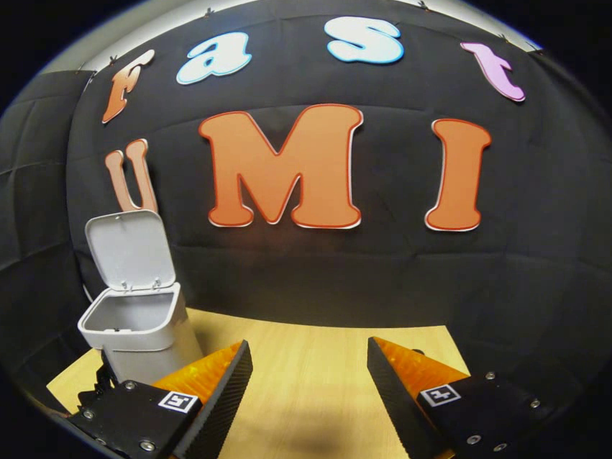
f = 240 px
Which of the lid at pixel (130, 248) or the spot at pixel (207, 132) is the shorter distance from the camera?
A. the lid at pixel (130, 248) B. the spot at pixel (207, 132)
A
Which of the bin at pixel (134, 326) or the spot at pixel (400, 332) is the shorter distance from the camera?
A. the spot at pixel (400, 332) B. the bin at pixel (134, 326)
B
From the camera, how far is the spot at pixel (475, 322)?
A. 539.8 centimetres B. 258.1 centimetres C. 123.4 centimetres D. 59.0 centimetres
D
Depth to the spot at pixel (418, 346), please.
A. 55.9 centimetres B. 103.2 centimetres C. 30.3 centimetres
A
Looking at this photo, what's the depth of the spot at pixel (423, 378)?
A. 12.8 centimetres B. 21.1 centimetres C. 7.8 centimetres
C
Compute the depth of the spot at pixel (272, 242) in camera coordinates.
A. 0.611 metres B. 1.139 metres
A
